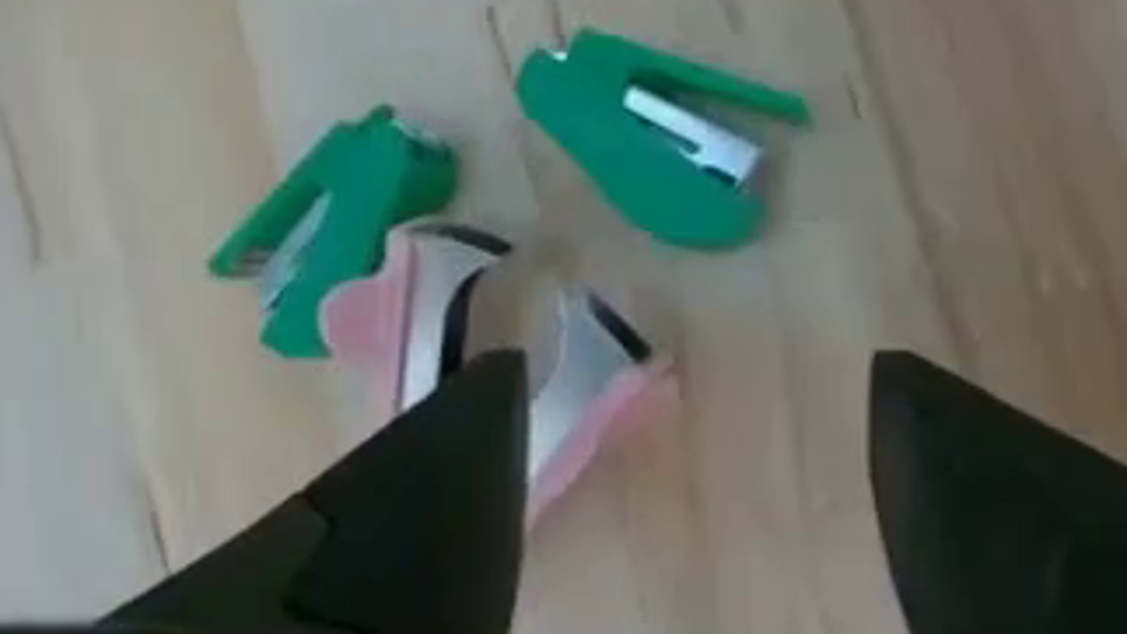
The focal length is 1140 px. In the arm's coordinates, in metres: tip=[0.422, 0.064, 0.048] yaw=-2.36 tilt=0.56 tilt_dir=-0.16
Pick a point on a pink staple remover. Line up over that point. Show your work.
Pink staple remover: at (397, 313)
Spot straight below the gripper: (813, 367)
Offset right in the picture ≈ -0.054 m
Offset up in the picture ≈ 0.008 m
Picture right, in the arm's axes = (cos(yaw), sin(yaw)) = (cos(-2.36), sin(-2.36)) = (-0.710, -0.704)
Picture up, in the arm's axes = (-sin(yaw), cos(yaw)) = (0.704, -0.710)
Move = offset right × picture right + offset up × picture up = -0.054 × (-0.710, -0.704) + 0.008 × (0.704, -0.710) = (0.044, 0.032) m
Target = tip + move = (0.422, 0.064) + (0.044, 0.032) = (0.466, 0.096) m
Distance to move = √(0.044² + 0.032²) = 0.054 m
Lined up already (within 0.02 m)? 0.054 ≥ 0.02, so no
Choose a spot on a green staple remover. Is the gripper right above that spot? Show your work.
Green staple remover: at (372, 176)
Spot straight below the gripper: (813, 367)
Offset right in the picture ≈ -0.061 m
Offset up in the picture ≈ 0.028 m
Picture right, in the arm's axes = (cos(yaw), sin(yaw)) = (cos(-2.36), sin(-2.36)) = (-0.710, -0.704)
Picture up, in the arm's axes = (-sin(yaw), cos(yaw)) = (0.704, -0.710)
Move = offset right × picture right + offset up × picture up = -0.061 × (-0.710, -0.704) + 0.028 × (0.704, -0.710) = (0.063, 0.023) m
Target = tip + move = (0.422, 0.064) + (0.063, 0.023) = (0.485, 0.087) m
Distance to move = √(0.063² + 0.023²) = 0.067 m
Lined up (within 0.02 m)? 0.067 ≥ 0.02, so no
